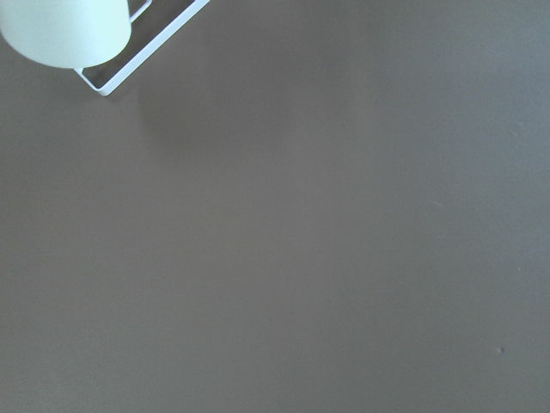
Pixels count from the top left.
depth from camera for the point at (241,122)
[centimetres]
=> Approximately 28.4 centimetres
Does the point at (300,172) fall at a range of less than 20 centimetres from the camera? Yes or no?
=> No
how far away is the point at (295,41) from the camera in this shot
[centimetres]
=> Approximately 28.6 centimetres
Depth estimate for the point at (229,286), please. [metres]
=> Approximately 0.281 metres
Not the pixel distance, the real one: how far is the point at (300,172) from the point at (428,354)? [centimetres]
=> Approximately 15.9 centimetres
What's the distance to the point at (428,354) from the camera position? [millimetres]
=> Approximately 285 millimetres
